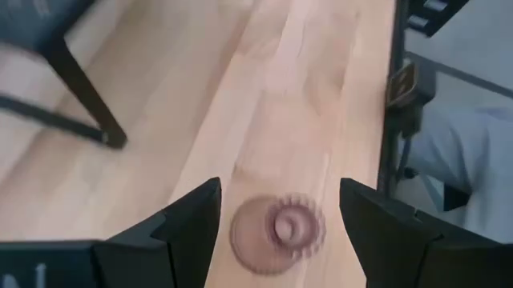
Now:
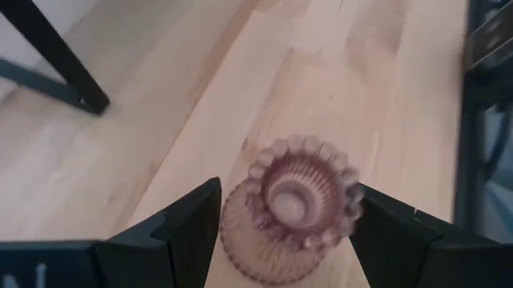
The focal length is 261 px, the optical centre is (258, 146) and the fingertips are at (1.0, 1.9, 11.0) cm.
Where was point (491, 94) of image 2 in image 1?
[399, 126]
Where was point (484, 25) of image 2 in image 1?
[397, 74]
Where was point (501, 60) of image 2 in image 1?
[406, 103]
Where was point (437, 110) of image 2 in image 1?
[367, 134]
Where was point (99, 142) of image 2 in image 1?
[123, 172]
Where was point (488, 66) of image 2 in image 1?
[399, 105]
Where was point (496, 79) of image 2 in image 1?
[402, 116]
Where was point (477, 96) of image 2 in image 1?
[392, 125]
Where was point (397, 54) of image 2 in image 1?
[342, 91]
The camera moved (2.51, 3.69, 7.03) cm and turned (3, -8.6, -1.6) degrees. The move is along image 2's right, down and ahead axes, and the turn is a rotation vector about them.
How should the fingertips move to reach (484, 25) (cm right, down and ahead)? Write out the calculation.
Match in image 1: (397, 74)
Lens distortion: small
Without the rotation = (397, 74) rotated by (-3, 8.6, 1.6) degrees = (452, 87)
Parallax in y = 87 - 25 = 62 px
Pixels from centre = 87 - 146 = -59 px
Depth = (focal length · move down - pixels from centre · move ahead) / parallax = (261 · 3.69 - (-59) · 7.03) / 62 = (963.09 - (-414.77)) / 62 = 1377.86 / 62 = 22.2 cm
Right of the camera ≈ 19.5 cm
Down from the camera ≈ -10.5 cm
From the fingertips = (right, down, depth) - fingertips = (19.5, -10.5, 22.2) - (1.0, 1.9, 11.0) = (18.5, -12.4, 11.2) cm
Is that point where the fingertips would close? no
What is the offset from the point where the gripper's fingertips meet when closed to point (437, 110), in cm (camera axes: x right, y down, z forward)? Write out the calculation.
Match in image 1: (367, 134)
Lens distortion: small
Without the rotation = (367, 134) rotated by (-3, 8.6, 1.6) degrees = (417, 151)
Parallax in y = 151 - 110 = 41 px
Pixels from centre = 151 - 146 = 5 px
Depth = (focal length · move down - pixels from centre · move ahead) / parallax = (261 · 3.69 - 5 · 7.03) / 41 = (963.09 - 35.15) / 41 = 927.94 / 41 = 22.6 cm
Right of the camera ≈ 15.7 cm
Down from the camera ≈ -3.2 cm
From the fingertips = (right, down, depth) - fingertips = (15.7, -3.2, 22.6) - (1.0, 1.9, 11.0) = (14.7, -5.1, 11.6) cm
Is that point where the fingertips would close? no
